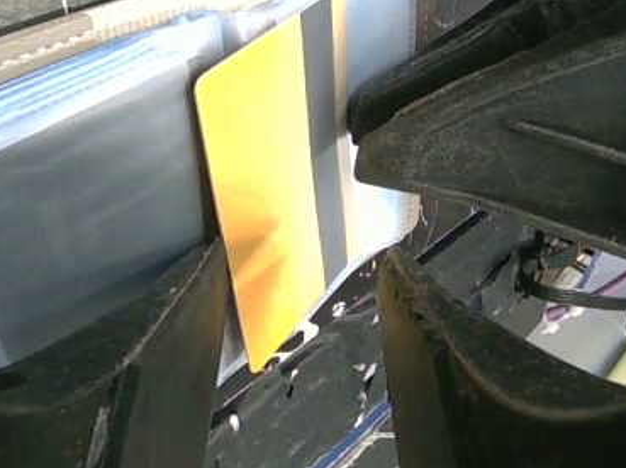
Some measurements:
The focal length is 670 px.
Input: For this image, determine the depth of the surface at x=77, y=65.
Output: Approximately 11.4 centimeters
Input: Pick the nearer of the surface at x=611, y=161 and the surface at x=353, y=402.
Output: The surface at x=611, y=161
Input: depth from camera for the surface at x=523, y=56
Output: Approximately 14.1 centimeters
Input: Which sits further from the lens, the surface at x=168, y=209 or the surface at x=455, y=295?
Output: The surface at x=455, y=295
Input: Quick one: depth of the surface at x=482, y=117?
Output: Approximately 14.8 centimeters
